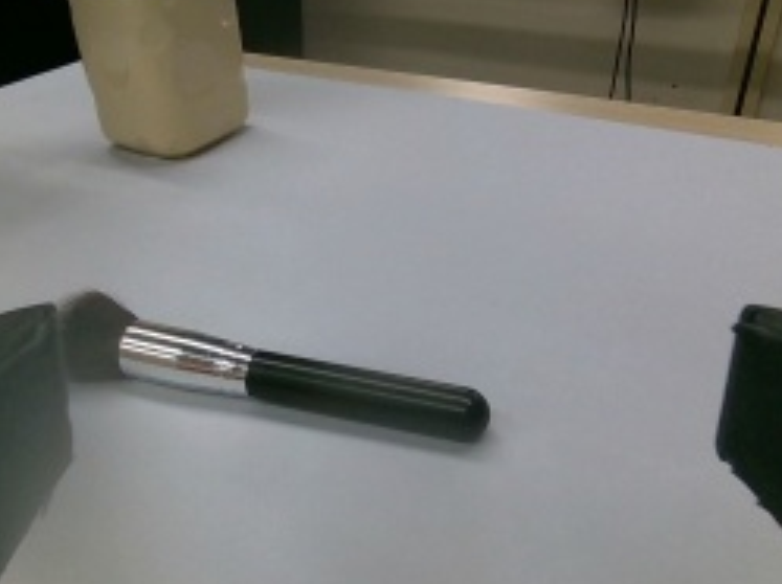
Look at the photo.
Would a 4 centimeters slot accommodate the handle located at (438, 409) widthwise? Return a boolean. true
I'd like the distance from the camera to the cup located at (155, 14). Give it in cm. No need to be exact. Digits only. 38
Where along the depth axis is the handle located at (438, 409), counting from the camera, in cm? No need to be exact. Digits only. 21
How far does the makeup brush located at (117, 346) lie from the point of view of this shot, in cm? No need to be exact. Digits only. 25
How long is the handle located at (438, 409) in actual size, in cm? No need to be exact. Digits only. 8
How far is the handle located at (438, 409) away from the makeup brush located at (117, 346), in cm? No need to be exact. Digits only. 12
